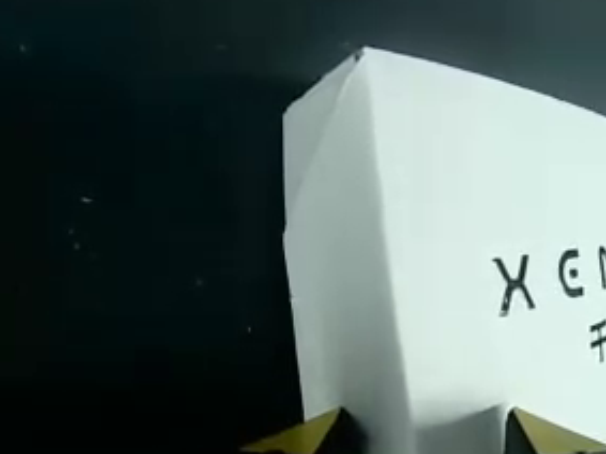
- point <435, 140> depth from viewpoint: 0.11 m
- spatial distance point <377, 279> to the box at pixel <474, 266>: 0.03 m
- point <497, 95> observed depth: 0.12 m
